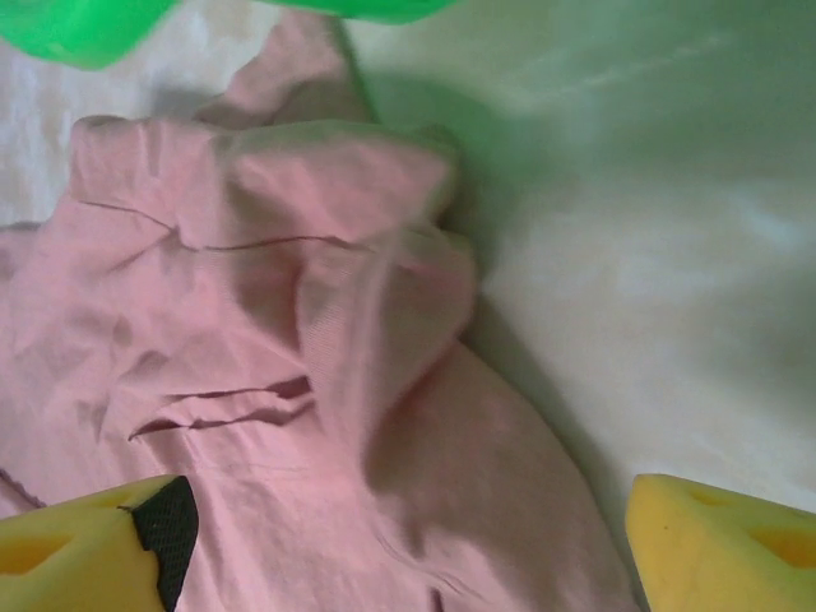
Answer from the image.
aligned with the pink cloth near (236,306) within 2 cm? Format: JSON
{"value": false}

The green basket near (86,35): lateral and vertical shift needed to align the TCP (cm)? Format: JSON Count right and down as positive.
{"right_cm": -5.2, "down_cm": -7.8}

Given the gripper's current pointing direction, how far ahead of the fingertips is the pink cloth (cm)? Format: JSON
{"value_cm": 7.1}

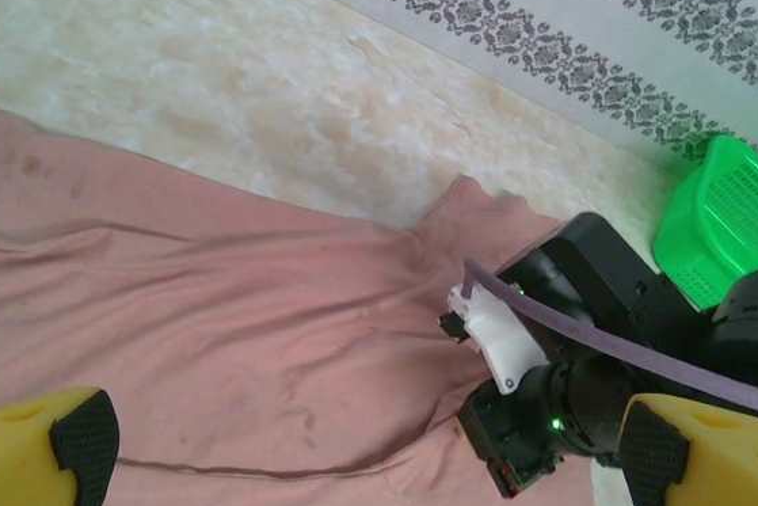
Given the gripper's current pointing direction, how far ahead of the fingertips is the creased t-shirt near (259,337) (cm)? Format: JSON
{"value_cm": 26.1}

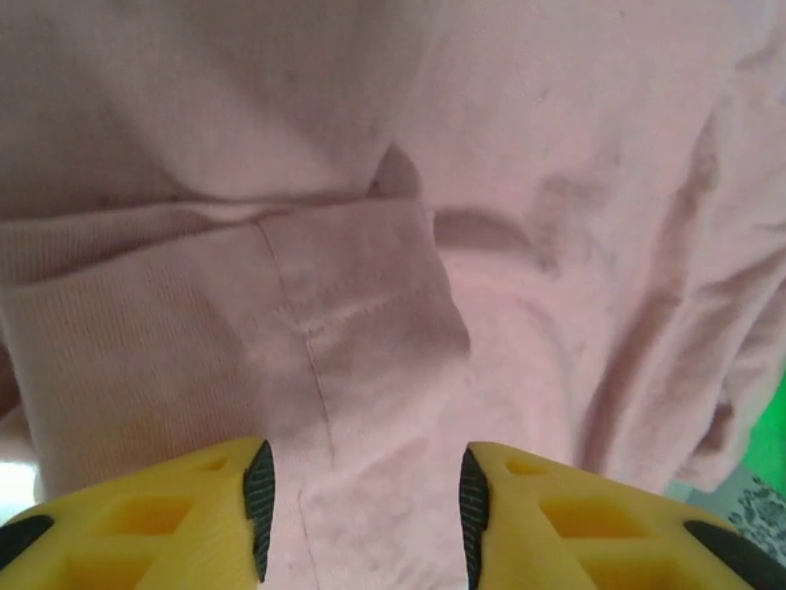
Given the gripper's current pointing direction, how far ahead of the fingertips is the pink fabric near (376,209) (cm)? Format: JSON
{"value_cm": 5.4}

